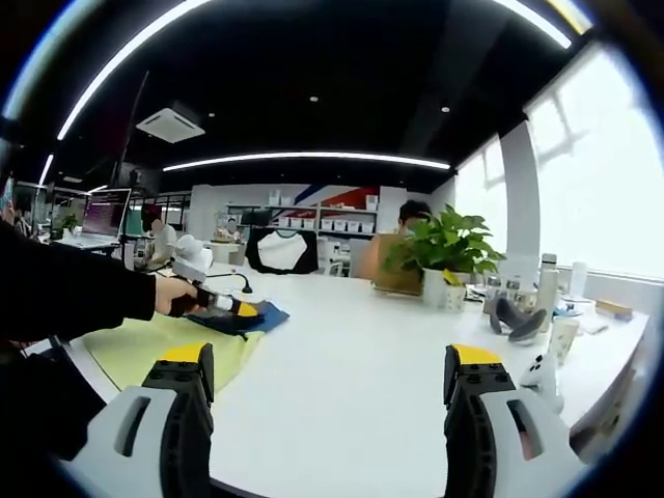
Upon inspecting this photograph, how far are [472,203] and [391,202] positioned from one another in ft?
7.63

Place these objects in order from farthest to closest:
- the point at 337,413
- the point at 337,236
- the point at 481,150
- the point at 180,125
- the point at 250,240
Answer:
1. the point at 337,236
2. the point at 481,150
3. the point at 180,125
4. the point at 250,240
5. the point at 337,413

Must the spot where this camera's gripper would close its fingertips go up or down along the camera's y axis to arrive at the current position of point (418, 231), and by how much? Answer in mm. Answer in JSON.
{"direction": "up", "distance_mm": 114}

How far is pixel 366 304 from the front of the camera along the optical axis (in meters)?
0.69

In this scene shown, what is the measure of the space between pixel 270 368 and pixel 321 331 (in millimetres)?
178

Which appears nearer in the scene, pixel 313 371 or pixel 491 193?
pixel 313 371

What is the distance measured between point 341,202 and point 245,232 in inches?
97.40

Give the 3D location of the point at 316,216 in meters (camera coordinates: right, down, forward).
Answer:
(-0.314, -0.784, 5.353)

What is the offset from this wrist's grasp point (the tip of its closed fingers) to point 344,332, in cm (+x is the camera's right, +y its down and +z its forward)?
(2.1, 12.5, 31.7)

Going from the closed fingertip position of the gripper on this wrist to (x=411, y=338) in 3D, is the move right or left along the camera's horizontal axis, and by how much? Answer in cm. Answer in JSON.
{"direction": "right", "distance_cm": 16.2}

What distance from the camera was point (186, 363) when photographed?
77 mm

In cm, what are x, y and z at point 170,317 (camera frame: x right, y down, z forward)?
(-34.2, 15.0, 36.2)

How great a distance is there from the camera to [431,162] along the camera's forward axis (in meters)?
3.50

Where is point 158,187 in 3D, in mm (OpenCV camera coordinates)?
(-1809, -643, 1724)

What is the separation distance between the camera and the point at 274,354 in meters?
0.32

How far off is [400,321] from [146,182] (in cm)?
246.7

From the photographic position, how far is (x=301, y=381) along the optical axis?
0.25 meters

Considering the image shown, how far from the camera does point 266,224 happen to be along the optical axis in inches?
159.52

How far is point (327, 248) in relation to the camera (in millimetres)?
2867

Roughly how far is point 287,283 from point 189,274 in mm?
638

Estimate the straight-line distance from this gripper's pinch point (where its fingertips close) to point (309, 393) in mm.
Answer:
164

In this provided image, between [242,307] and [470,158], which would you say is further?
[470,158]

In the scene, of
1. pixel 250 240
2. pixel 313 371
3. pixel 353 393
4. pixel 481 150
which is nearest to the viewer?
pixel 353 393

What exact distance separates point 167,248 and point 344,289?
7.129 ft

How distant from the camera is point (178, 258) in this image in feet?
1.00

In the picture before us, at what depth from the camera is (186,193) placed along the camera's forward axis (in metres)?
5.66

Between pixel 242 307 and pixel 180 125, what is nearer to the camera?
pixel 242 307
